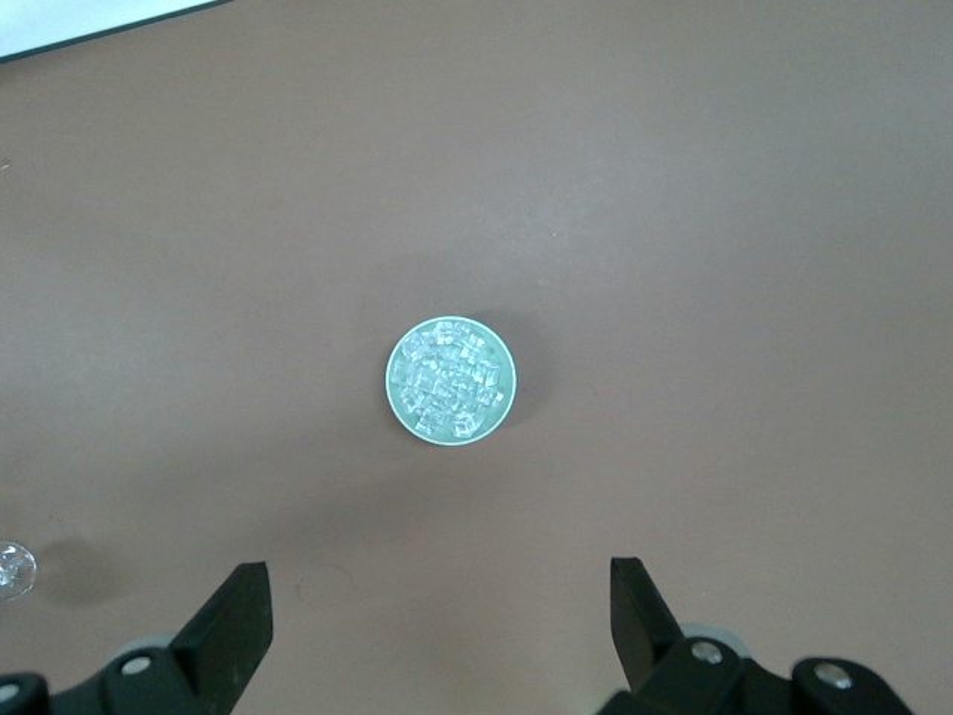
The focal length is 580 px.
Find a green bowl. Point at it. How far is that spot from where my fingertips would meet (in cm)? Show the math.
Where the fingertips would meet: pixel (441, 569), depth ≈ 16.4 cm
Green bowl: pixel (495, 413), depth ≈ 61.0 cm
Forward = object depth − fingertip depth = 61.0 − 16.4 = 44.6 cm
Right of the fingertips ≈ 2.7 cm
Down from the fingertips ≈ -0.3 cm
Straight-line distance = √(forward² + right² + down²) = √(44.6² + 2.7² + (-0.3)²) = 44.7 cm
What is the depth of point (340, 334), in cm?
64.1
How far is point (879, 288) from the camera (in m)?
0.636
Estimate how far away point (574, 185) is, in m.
0.625
